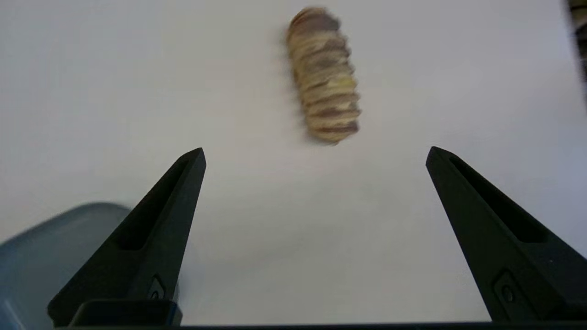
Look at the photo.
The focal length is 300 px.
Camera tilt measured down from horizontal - 71°
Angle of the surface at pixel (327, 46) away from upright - 86°
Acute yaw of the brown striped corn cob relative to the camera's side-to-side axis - 79°
